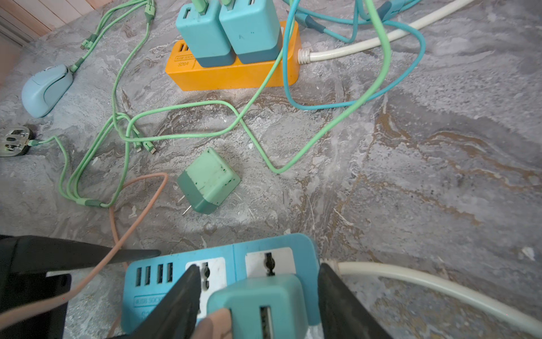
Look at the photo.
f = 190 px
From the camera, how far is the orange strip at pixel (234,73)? I'd estimate 204 millimeters.
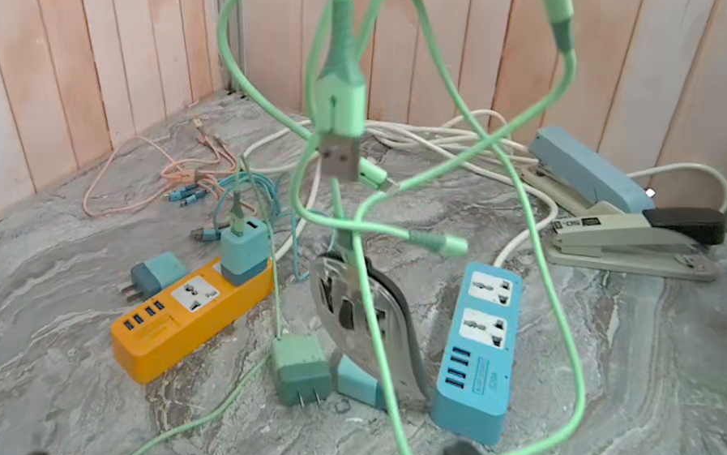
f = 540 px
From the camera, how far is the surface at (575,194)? I'd estimate 671 millimeters.
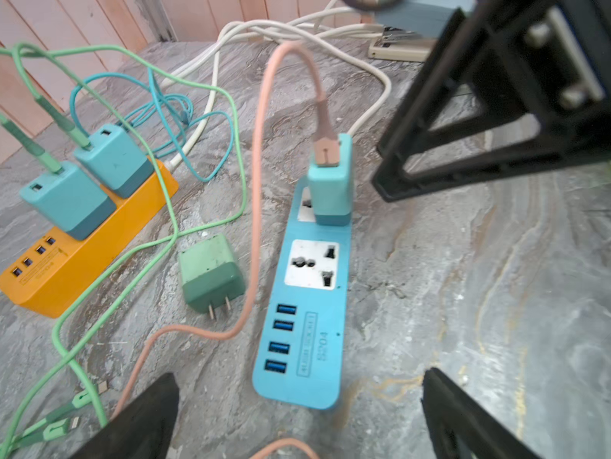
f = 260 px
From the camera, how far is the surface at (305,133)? I'd estimate 299 millimeters.
